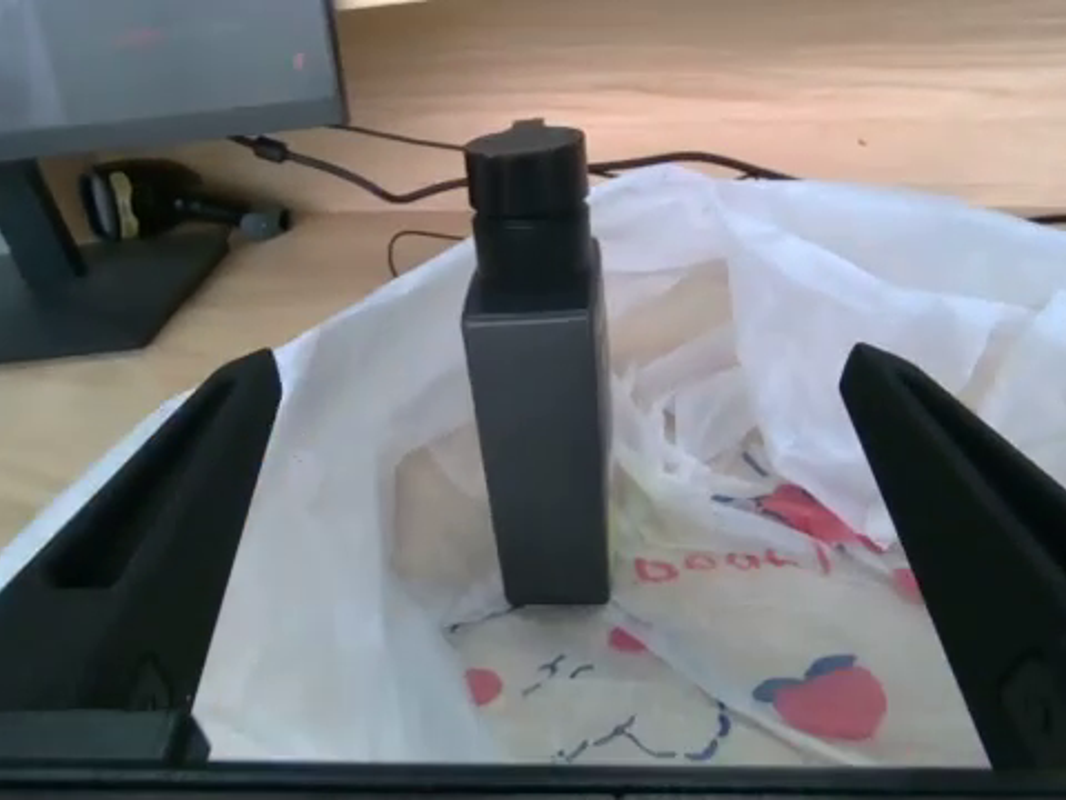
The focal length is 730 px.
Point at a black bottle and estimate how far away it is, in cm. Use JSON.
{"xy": [531, 318], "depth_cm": 17.5}
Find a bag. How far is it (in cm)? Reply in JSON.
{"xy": [753, 658], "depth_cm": 20.8}
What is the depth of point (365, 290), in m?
0.48
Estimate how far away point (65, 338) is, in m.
0.45
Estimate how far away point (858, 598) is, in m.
0.22
